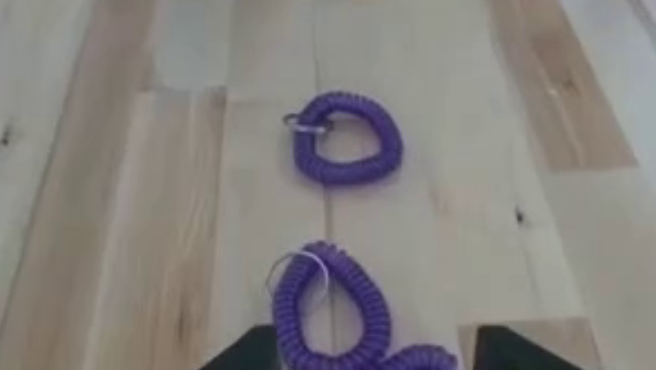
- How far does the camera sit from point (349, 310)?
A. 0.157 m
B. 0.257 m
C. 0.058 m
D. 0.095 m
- B
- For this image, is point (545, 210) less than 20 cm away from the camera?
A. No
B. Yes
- A
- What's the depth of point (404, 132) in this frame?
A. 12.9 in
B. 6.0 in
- A
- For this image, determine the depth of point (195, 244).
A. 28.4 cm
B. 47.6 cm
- A
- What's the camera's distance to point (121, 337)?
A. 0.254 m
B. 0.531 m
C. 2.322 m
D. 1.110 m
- A
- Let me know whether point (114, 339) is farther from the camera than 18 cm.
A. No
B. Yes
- B
